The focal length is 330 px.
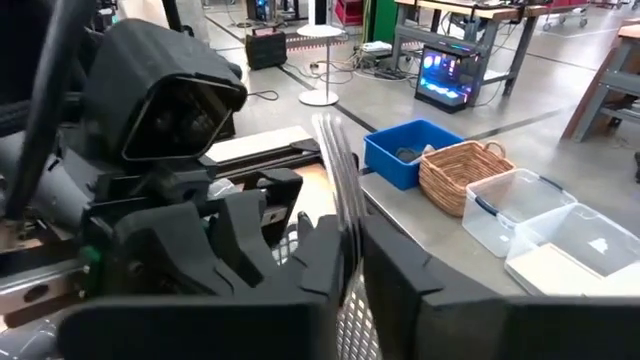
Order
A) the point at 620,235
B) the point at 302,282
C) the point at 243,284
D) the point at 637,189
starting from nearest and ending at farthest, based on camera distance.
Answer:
1. the point at 302,282
2. the point at 243,284
3. the point at 620,235
4. the point at 637,189

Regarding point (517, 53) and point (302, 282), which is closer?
point (302, 282)

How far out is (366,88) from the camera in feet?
11.479

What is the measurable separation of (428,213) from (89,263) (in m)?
1.889

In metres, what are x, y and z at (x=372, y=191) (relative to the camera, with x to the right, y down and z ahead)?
(0.332, 0.091, 2.028)

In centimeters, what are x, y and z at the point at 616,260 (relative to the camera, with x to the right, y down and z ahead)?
(126.1, 35.5, 136.4)

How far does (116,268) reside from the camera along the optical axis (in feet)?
0.352

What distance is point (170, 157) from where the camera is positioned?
0.152 meters

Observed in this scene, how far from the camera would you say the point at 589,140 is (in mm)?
2536

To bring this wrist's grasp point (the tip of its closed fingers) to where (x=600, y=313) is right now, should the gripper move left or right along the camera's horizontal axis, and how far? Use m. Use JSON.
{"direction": "right", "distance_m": 0.019}

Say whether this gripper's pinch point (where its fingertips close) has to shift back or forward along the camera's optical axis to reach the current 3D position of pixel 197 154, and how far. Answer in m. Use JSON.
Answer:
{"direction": "forward", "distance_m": 0.053}

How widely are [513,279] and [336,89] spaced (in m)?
2.545

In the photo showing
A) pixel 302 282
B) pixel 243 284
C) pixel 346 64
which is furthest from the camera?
pixel 346 64

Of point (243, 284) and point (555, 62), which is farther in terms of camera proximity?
point (555, 62)

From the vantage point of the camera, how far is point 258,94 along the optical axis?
3383mm

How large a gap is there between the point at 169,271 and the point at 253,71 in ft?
13.691

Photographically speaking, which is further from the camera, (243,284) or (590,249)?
(590,249)

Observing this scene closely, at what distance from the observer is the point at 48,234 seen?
0.144 m

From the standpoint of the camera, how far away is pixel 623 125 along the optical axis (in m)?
2.655

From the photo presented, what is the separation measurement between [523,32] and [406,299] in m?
3.799

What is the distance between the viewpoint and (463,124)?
2.786m

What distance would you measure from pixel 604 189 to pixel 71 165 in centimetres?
268.1

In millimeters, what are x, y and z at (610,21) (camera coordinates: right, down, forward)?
(4018, -2140, 4444)

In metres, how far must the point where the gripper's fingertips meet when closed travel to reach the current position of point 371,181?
2.036

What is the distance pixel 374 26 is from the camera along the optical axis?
13.640ft

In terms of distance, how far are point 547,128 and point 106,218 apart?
331.4 centimetres

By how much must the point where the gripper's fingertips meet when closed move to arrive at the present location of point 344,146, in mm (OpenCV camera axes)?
(-2, -29, 7)
